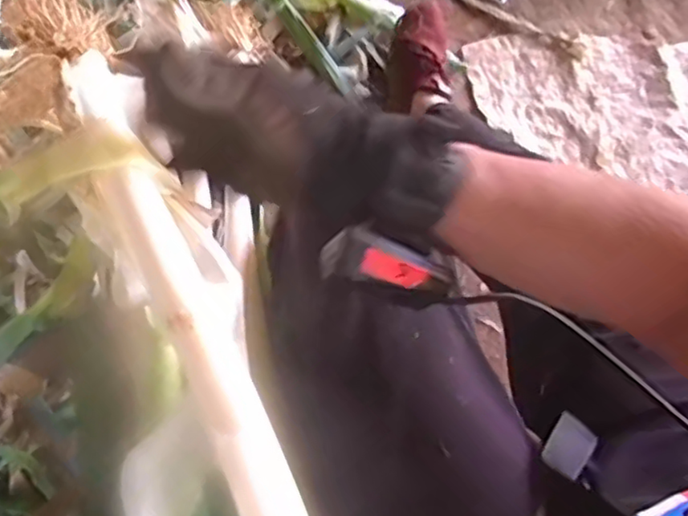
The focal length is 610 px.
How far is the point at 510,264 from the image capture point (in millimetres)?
372

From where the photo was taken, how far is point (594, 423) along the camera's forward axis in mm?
573

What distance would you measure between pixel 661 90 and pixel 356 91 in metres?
0.50

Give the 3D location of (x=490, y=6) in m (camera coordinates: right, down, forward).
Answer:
(0.235, -0.423, 1.177)

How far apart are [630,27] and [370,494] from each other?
41.70 inches

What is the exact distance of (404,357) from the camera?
1.383ft

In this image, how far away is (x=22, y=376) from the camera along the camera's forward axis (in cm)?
47.1

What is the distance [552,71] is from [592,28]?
119 mm

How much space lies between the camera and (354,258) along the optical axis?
1.124ft

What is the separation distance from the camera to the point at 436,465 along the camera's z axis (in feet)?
1.32

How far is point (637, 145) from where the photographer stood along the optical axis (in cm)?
110.5

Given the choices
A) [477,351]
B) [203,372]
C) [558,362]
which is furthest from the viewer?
[558,362]

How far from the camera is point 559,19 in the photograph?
117.6 cm

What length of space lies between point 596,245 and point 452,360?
0.438 feet

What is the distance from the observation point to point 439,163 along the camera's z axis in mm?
350

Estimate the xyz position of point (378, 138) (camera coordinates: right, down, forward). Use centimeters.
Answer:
(1.5, -6.2, 34.5)

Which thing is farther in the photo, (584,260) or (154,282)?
(584,260)

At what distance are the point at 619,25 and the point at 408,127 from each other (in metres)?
0.99

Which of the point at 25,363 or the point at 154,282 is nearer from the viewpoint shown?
the point at 154,282

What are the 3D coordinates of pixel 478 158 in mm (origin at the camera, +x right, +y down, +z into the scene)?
(67, -50, 354)

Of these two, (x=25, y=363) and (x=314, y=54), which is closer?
(x=25, y=363)

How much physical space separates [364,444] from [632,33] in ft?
3.38

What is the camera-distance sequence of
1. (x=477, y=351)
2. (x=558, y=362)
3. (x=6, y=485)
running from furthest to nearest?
(x=6, y=485), (x=558, y=362), (x=477, y=351)
